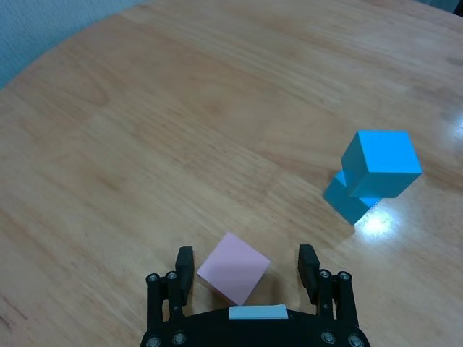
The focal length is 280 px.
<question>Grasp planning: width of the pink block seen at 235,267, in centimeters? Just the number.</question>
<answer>2.9</answer>
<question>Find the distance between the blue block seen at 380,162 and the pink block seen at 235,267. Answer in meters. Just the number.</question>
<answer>0.099</answer>
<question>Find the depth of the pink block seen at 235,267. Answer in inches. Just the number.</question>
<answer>6.2</answer>
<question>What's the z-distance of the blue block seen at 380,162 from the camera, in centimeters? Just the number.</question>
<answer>15.7</answer>
